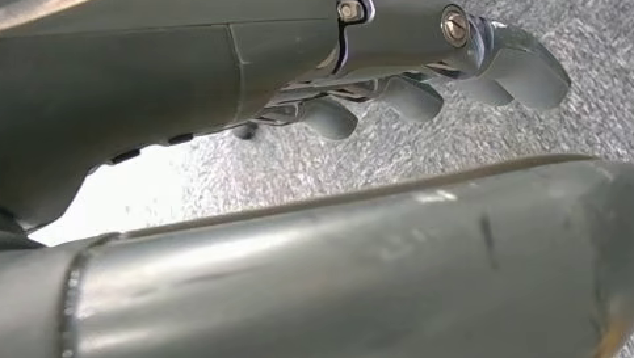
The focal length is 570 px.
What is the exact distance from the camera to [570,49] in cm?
76.0

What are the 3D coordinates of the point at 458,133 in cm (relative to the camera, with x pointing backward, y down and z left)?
(-87.1, -7.2, -22.2)

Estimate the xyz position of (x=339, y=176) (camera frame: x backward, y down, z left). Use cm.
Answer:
(-106.3, -0.4, -4.5)

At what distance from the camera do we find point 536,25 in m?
0.818

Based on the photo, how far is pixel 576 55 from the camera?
748mm

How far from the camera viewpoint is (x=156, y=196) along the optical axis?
63.77 inches

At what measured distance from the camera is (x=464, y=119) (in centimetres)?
87.2

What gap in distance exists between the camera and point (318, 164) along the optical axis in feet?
3.675

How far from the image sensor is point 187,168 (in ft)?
5.019

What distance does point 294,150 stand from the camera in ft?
3.931

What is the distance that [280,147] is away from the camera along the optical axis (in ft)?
4.077

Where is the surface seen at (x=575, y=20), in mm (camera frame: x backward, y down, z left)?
(-766, -225, -362)
